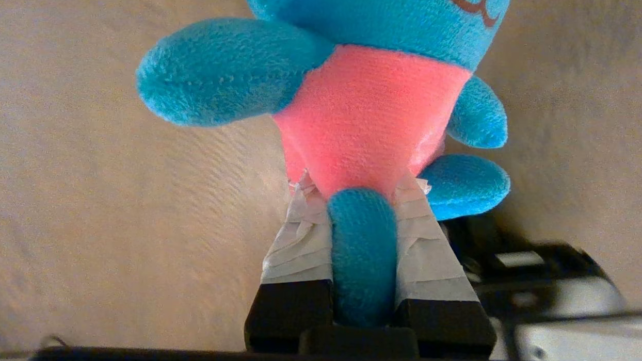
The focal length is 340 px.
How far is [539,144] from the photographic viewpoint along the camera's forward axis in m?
0.67

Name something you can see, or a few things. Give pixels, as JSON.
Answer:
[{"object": "teal-blue plush bear", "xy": [370, 116]}]

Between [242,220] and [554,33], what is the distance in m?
0.64

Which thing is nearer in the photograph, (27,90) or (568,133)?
(27,90)

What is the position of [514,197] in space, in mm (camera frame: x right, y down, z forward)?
(423, 38, 731)

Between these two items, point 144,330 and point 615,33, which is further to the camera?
point 144,330

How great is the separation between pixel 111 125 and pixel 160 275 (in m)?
0.32

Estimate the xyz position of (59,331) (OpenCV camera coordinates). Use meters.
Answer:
(-0.565, 0.326, 0.717)

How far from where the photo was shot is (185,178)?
0.61 metres

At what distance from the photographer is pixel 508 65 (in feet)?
1.89

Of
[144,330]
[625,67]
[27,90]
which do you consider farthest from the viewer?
[144,330]

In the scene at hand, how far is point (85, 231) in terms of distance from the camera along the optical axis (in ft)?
2.11

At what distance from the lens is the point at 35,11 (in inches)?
17.94

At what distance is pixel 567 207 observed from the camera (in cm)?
75.0

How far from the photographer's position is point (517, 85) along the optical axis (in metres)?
0.60

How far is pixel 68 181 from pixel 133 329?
357mm

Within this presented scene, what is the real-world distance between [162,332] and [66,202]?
341mm

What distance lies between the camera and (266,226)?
678mm
